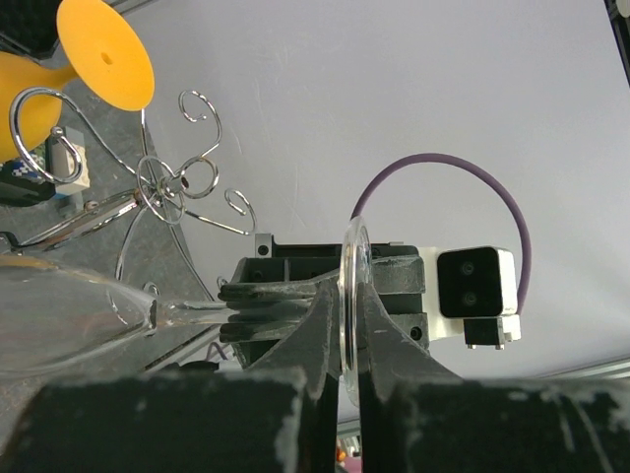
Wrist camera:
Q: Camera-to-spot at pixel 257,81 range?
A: The spot at pixel 257,81 appears at a camera distance of 90.6 centimeters.
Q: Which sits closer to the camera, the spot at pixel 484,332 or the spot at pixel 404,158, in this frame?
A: Of the two, the spot at pixel 484,332 and the spot at pixel 404,158, the one nearest the camera is the spot at pixel 484,332.
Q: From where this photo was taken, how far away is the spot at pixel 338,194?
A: The spot at pixel 338,194 is at a depth of 88.0 centimeters.
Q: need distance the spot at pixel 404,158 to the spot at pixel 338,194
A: The distance separating the spot at pixel 404,158 and the spot at pixel 338,194 is roughly 15.3 centimeters.
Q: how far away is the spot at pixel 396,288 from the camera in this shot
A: The range from the camera to the spot at pixel 396,288 is 22.6 centimeters.
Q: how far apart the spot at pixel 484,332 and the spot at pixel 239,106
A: Taking depth into account, the spot at pixel 484,332 and the spot at pixel 239,106 are 79.8 centimeters apart.
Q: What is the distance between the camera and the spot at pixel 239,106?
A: Along the camera's viewing axis, the spot at pixel 239,106 is 92.0 centimeters out.
